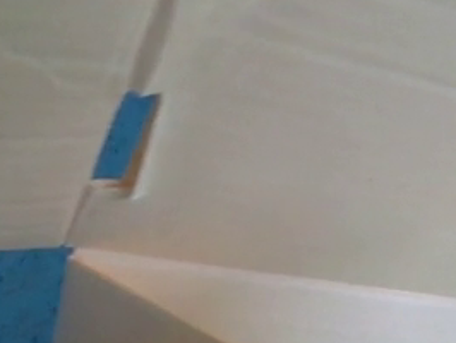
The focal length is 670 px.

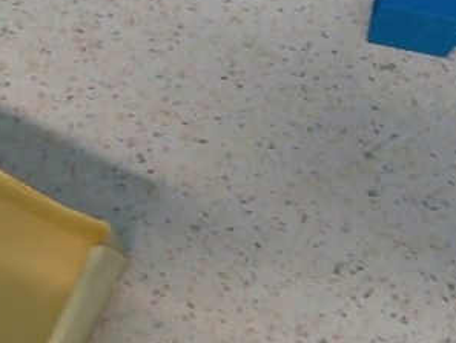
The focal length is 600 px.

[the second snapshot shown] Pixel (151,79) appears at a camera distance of 28 cm.
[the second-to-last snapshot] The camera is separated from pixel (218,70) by 8 cm.
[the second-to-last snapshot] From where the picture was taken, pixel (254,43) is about 7 cm away.
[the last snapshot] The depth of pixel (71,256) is 25 cm.
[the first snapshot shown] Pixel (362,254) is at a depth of 11 cm.
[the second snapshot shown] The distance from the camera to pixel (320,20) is 29 cm.
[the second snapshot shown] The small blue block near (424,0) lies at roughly 25 cm from the camera.
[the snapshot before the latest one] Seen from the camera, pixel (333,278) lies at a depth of 12 cm.
